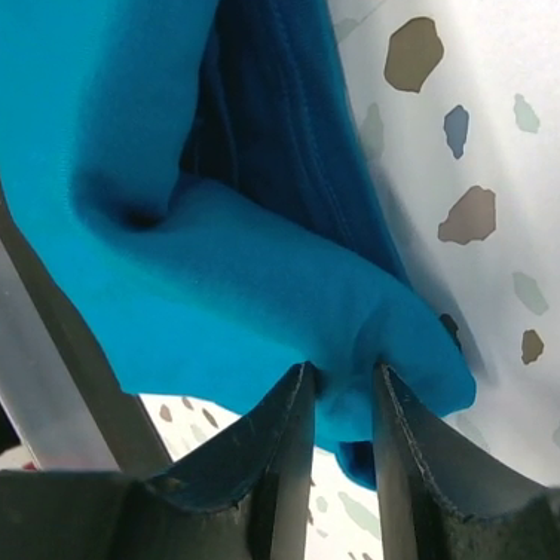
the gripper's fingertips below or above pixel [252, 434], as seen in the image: above
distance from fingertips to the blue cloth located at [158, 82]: 8.0 centimeters
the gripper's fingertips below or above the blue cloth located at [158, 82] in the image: below
